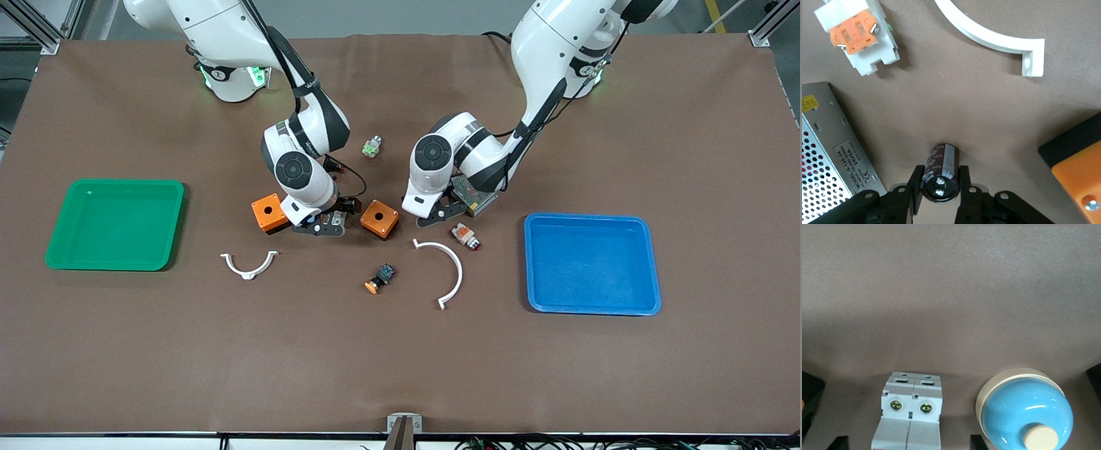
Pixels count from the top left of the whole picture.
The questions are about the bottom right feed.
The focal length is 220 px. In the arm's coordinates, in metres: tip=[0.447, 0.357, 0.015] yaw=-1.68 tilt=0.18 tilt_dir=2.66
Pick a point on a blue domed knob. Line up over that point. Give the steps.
Blue domed knob: at (1025, 414)
Spot straight below the gripper: (909, 440)
Gap right in the image ≈ 0.074 m
Gap up in the image ≈ 0.033 m
Image right, in the arm's axes = (cos(yaw), sin(yaw)) = (cos(-1.68), sin(-1.68)) = (-0.109, -0.994)
Image up, in the arm's axes = (-sin(yaw), cos(yaw)) = (0.994, -0.109)
Move = gap right · image right + gap up · image up = 0.074 · (-0.109, -0.994) + 0.033 · (0.994, -0.109) = (0.025, -0.077) m
Target = tip + move = (0.447, 0.357) + (0.025, -0.077) = (0.472, 0.280) m
Distance to move = √(0.025² + (-0.077)²) = 0.081 m
Lined up to begin with (within 0.02 m)? 0.081 ≥ 0.02, so no
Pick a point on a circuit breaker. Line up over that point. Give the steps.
Circuit breaker: at (908, 442)
Spot straight below the gripper: (909, 440)
Gap right in the image ≈ 0.006 m
Gap up in the image ≈ 0.031 m
Image right, in the arm's axes = (cos(yaw), sin(yaw)) = (cos(-1.68), sin(-1.68)) = (-0.109, -0.994)
Image up, in the arm's axes = (-sin(yaw), cos(yaw)) = (0.994, -0.109)
Move = gap right · image right + gap up · image up = 0.006 · (-0.109, -0.994) + 0.031 · (0.994, -0.109) = (0.030, -0.009) m
Target = tip + move = (0.447, 0.357) + (0.030, -0.009) = (0.477, 0.348) m
Distance to move = √(0.030² + (-0.009)²) = 0.031 m
Lined up to begin with (within 0.02 m)? 0.031 ≥ 0.02, so no
